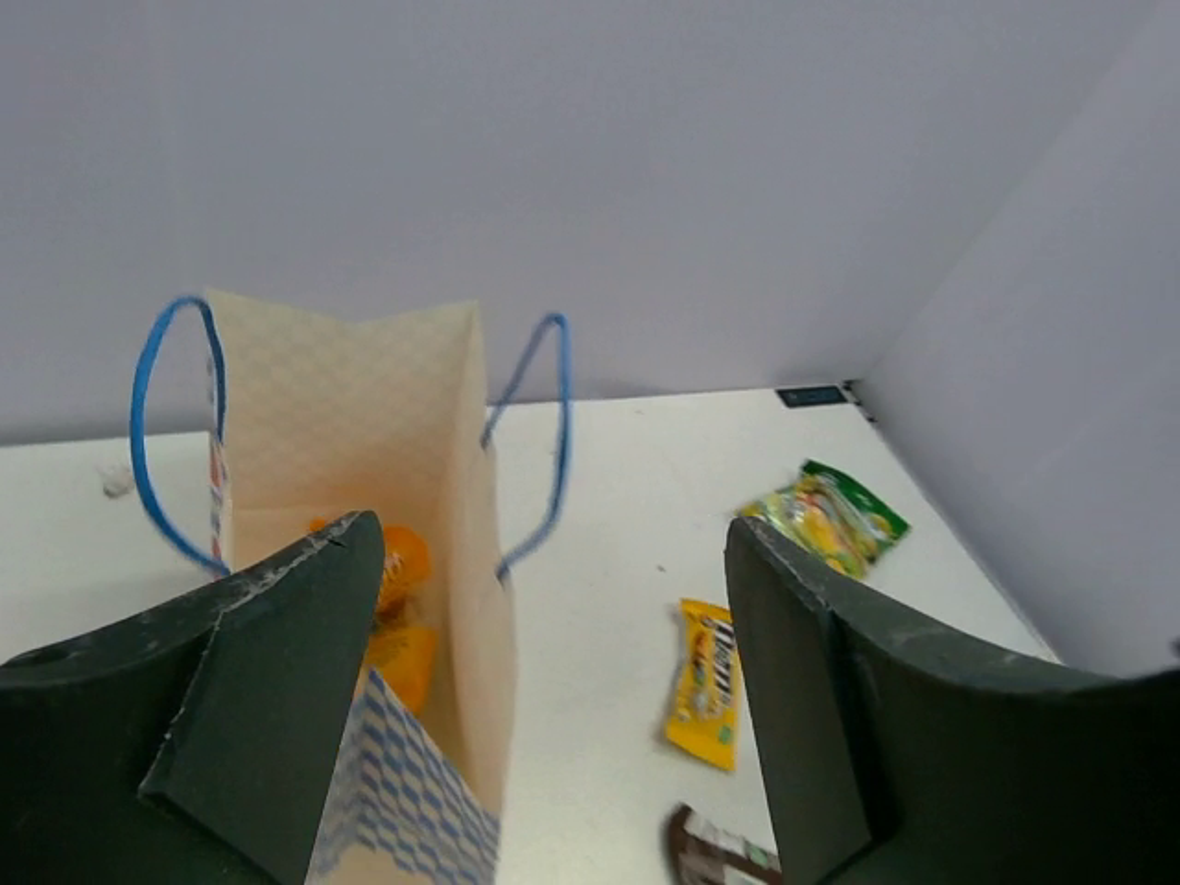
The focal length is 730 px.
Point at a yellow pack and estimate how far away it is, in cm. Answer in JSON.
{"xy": [703, 719], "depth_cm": 57.4}
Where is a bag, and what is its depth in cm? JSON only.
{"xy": [342, 415], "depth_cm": 43.9}
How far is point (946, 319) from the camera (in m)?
0.880
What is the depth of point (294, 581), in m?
0.107
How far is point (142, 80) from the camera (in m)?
0.428
